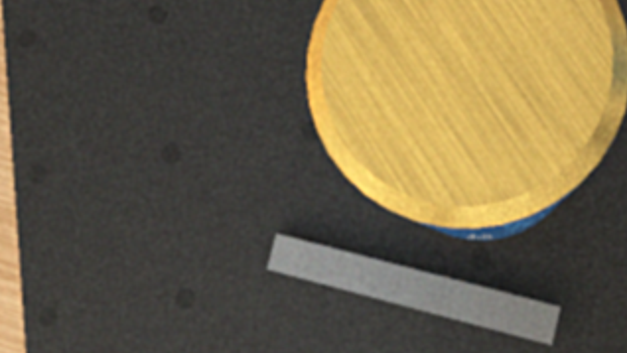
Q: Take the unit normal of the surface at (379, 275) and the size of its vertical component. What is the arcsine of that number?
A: 89 degrees
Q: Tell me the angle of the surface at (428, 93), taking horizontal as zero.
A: 0 degrees
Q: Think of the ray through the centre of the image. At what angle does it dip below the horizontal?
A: 75 degrees
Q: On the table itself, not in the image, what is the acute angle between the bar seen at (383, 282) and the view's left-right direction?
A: 15 degrees
